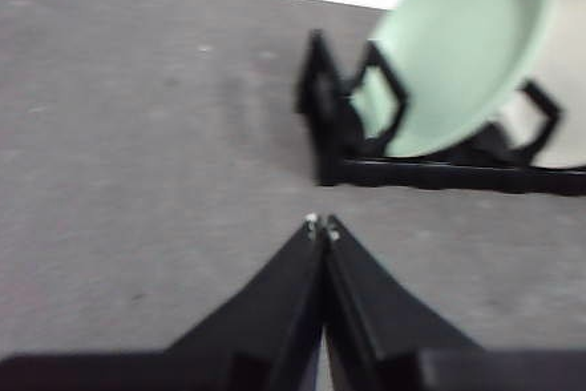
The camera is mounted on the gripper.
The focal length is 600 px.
Query: Hit the green plate at pixel <465, 44> from its left side, as seen in the image: would it move toward the picture's middle?
A: yes
B: no
Result: B: no
Query: When the plate rack at pixel <512, 178> is dragged toward the photo's centre, which side of it leads, left or right?
A: left
B: right
Result: A: left
Query: Starting at the middle of the photo, does the path to the green plate at pixel <465, 44> head towards or away from the left border?
A: towards
B: away from
Result: B: away from
